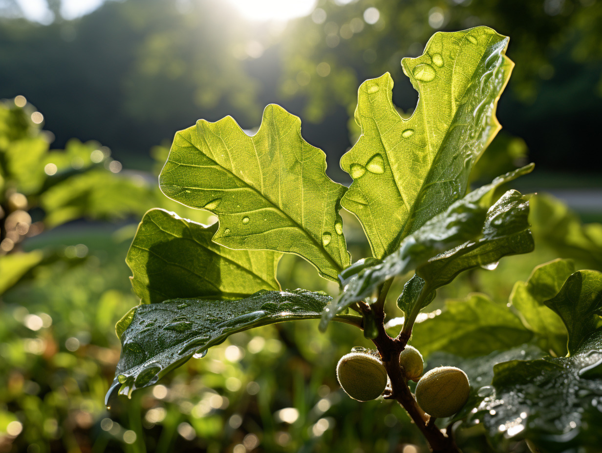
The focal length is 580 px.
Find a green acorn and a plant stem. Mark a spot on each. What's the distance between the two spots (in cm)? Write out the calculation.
Green acorn: pixel (442, 391), depth ≈ 16.6 cm
Plant stem: pixel (401, 383), depth ≈ 17.1 cm
Gap across the image ≈ 1.1 cm
Depth gap = 17.1 − 16.6 = 0.5 cm
Total distance = √(gap across the image² + depth gap²) = √(1.1² + 0.5²) = 1.2 cm
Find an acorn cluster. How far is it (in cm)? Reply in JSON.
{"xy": [428, 388], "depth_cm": 16.7}
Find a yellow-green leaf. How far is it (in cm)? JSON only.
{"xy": [425, 138], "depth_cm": 17.7}
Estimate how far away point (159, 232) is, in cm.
19.4
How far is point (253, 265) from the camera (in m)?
0.201
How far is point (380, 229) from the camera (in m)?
0.181
